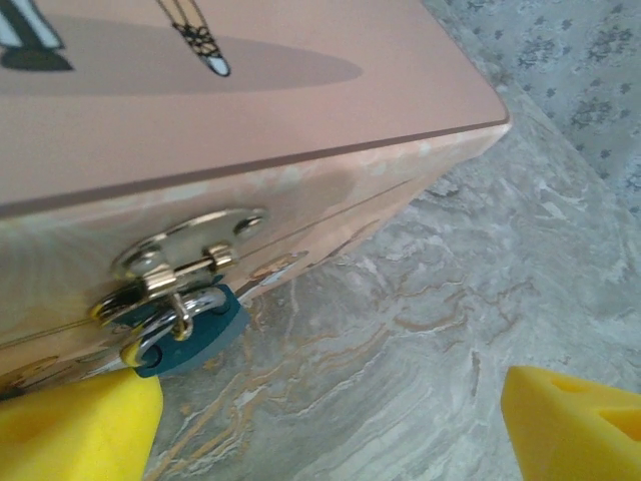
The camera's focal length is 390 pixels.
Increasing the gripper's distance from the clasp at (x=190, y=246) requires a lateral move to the right.
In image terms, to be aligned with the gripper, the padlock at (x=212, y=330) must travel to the right.
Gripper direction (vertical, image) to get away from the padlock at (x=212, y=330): down.
